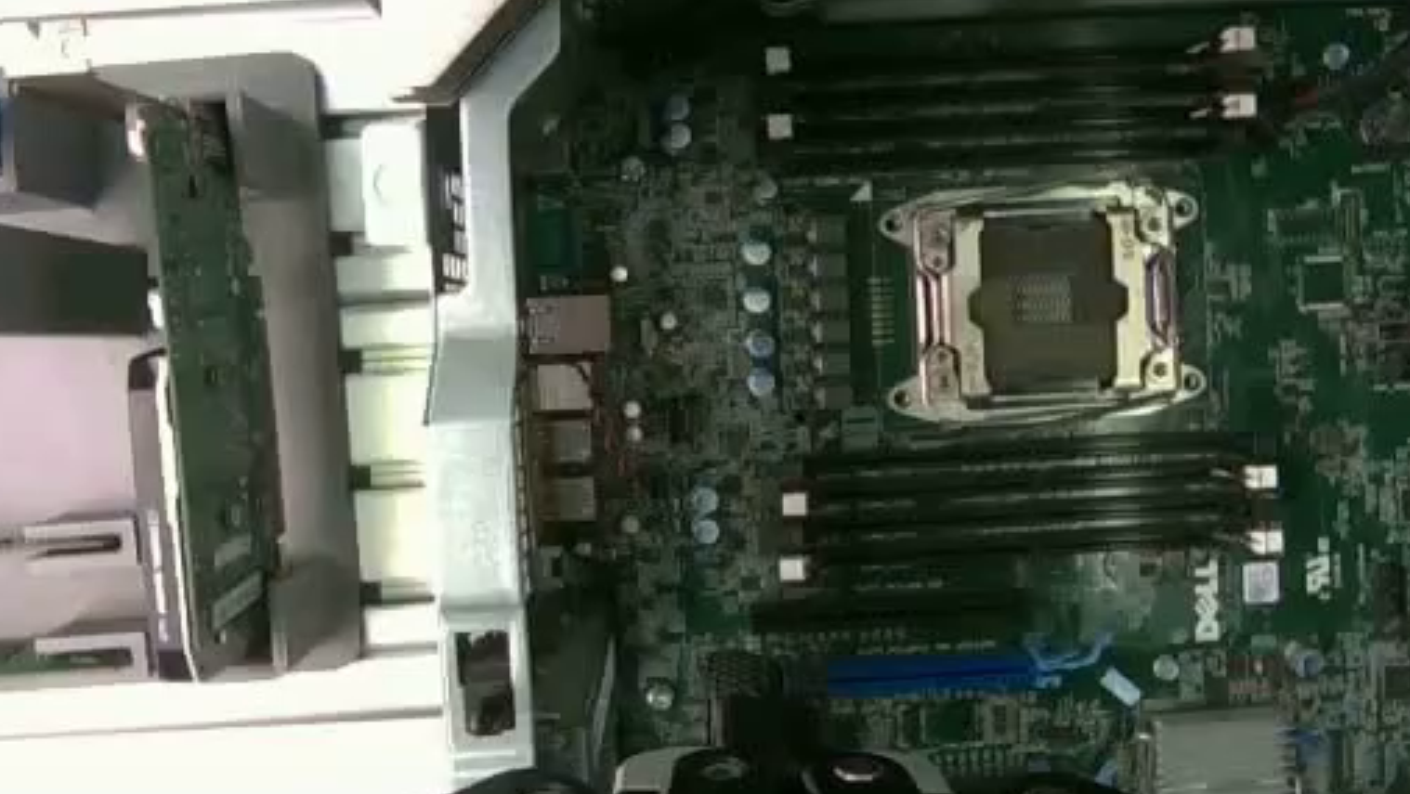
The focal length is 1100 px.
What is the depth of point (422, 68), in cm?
20.5
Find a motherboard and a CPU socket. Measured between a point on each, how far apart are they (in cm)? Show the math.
Motherboard: at (1001, 377), depth ≈ 35.1 cm
CPU socket: at (1043, 285), depth ≈ 35.0 cm
Difference across the image ≈ 3.2 cm
Depth difference = 35.1 - 35.0 = 0.1 cm
Straight-line distance = √(difference across the image² + depth difference²) = √(3.2² + 0.1²) = 3.2 cm
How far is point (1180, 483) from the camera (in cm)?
35.1
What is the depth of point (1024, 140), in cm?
34.8
